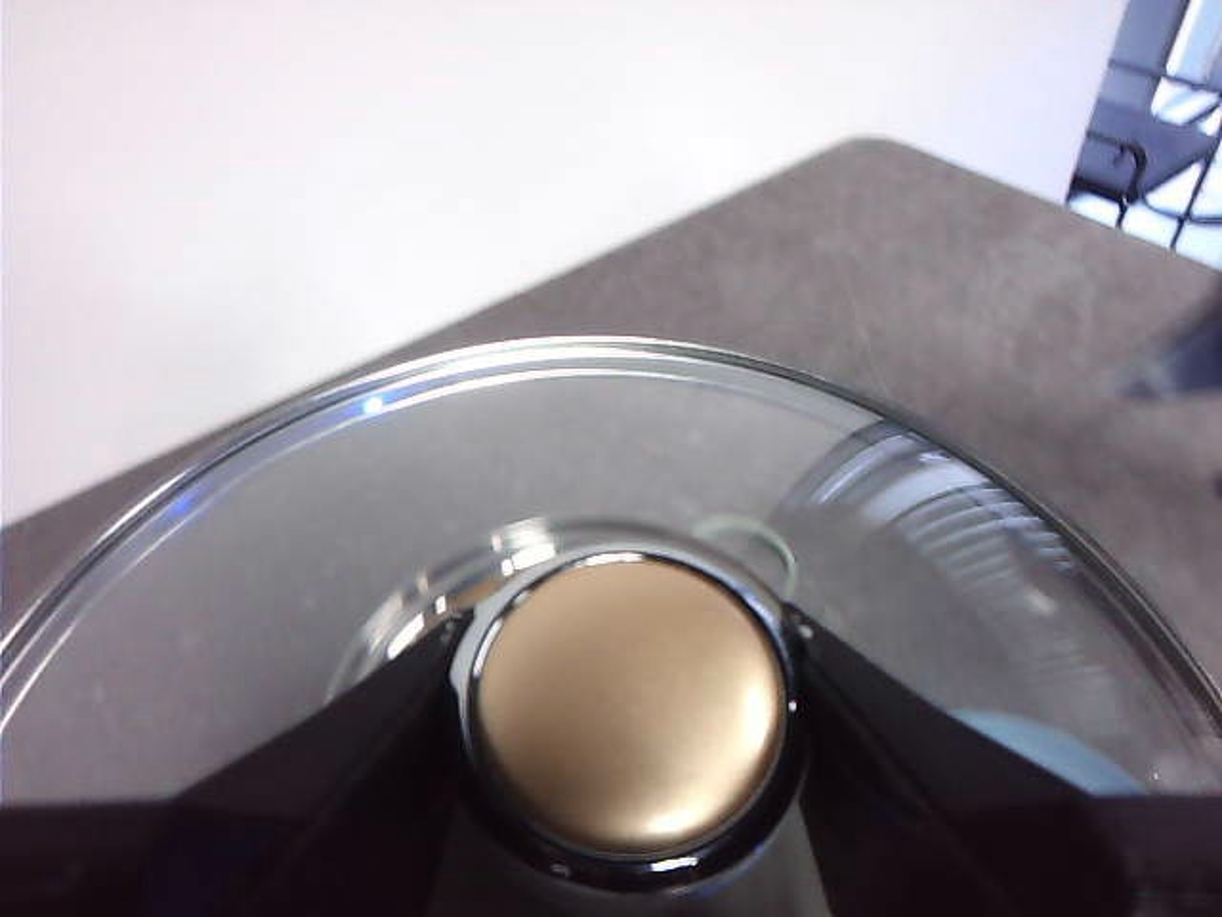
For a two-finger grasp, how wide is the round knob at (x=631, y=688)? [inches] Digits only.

1.4

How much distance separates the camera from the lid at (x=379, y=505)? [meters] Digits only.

0.191

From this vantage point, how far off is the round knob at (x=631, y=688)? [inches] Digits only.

3.9

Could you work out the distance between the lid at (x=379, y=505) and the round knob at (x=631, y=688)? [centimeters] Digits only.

10.9

